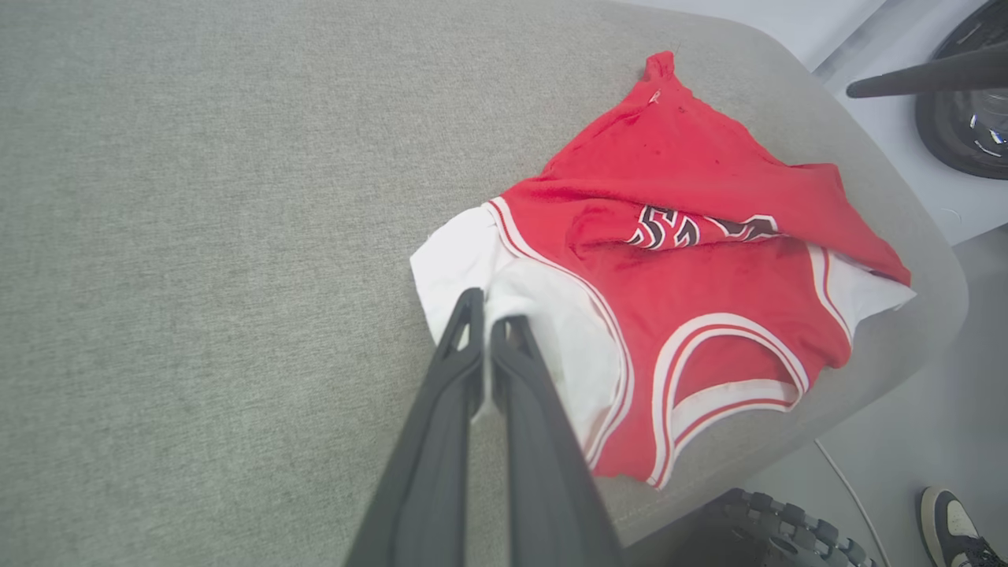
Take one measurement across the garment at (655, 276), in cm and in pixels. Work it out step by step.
Actual size ≈ 23.2 cm
Edges: (556, 155), (763, 408)
Size in the image = sqrt((763 - 556)^2 + (408 - 155)^2) = 327 px
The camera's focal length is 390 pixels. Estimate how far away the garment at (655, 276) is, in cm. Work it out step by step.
Depth = focal length * actual size / size in the image = 390 * 23.2 / 327 = 27.7 cm
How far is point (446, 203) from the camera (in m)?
0.25
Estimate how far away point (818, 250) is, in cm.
30.9
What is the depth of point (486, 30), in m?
0.35
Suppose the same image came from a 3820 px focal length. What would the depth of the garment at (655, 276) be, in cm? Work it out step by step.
Depth = focal length * actual size / size in the image = 3820 * 23.2 / 327 = 271.0 cm
